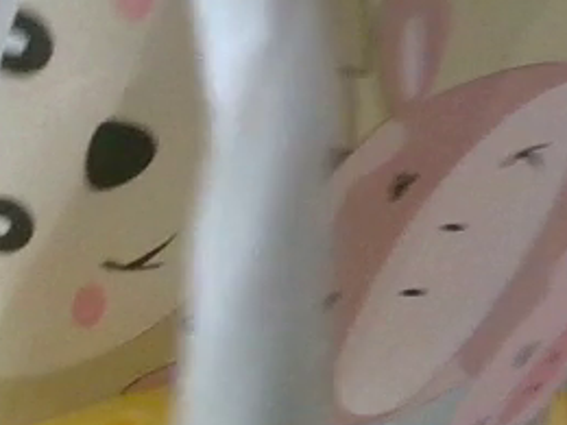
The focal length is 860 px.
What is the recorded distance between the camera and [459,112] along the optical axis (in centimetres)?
10.4

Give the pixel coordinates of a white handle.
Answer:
(243,144)

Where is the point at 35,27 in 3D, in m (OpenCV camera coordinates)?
(-0.019, -0.015, 0.068)

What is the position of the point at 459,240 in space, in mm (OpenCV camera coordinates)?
(26, 4, 124)

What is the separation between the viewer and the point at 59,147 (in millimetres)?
74

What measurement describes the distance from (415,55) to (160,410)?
0.04 m

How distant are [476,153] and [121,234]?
0.168ft

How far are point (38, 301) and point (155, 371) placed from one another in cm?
2.1

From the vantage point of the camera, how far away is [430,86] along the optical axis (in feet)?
0.32

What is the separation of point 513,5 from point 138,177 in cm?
4.9

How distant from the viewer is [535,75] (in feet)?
0.36

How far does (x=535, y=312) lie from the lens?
16.4 cm

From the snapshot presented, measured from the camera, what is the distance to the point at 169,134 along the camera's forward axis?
0.08 meters

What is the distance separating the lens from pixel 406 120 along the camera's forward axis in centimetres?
9.7

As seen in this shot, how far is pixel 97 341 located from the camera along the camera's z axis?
3.54 inches
